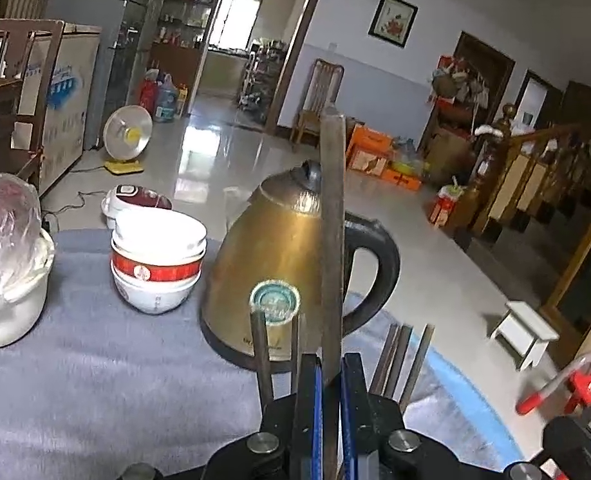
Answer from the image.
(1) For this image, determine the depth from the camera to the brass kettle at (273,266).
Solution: 0.398 meters.
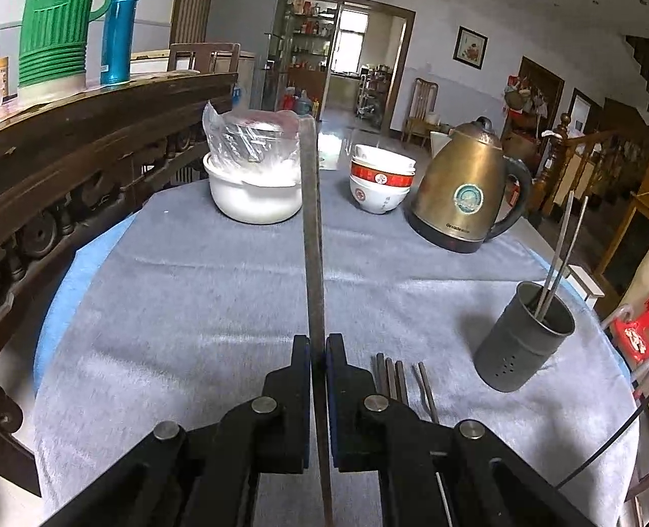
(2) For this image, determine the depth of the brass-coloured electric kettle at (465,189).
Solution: 0.462 meters.
